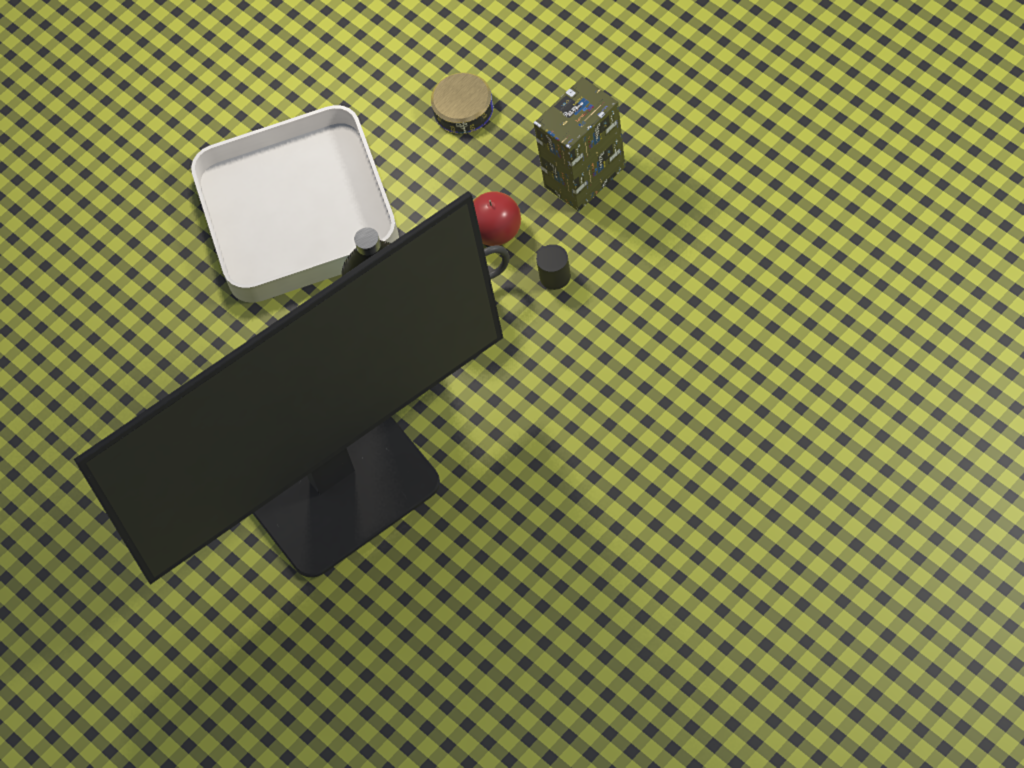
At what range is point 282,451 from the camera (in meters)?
2.814

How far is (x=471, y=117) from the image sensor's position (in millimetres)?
3202

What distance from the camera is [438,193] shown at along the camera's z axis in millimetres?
3189

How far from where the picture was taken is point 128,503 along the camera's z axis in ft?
8.788

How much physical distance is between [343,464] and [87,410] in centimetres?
37.9

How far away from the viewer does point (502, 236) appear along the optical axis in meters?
3.095

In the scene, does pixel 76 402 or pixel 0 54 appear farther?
pixel 0 54

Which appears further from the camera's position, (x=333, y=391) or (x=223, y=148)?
(x=223, y=148)

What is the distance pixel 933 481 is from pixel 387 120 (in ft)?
3.047

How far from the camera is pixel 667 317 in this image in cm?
305.7

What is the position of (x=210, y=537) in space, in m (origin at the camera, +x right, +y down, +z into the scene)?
(-0.372, 0.189, 2.854)

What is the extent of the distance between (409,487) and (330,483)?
102 millimetres

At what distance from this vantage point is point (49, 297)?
10.416ft

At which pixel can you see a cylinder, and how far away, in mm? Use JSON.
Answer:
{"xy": [553, 267], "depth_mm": 3057}

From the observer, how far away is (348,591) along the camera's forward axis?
2.917 m

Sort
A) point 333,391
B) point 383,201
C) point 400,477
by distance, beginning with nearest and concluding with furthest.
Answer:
point 333,391 → point 400,477 → point 383,201

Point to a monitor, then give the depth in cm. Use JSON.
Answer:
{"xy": [307, 412], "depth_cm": 278.5}

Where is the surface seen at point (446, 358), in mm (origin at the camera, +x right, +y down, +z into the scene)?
(-82, -32, 2904)

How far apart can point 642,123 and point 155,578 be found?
936 mm
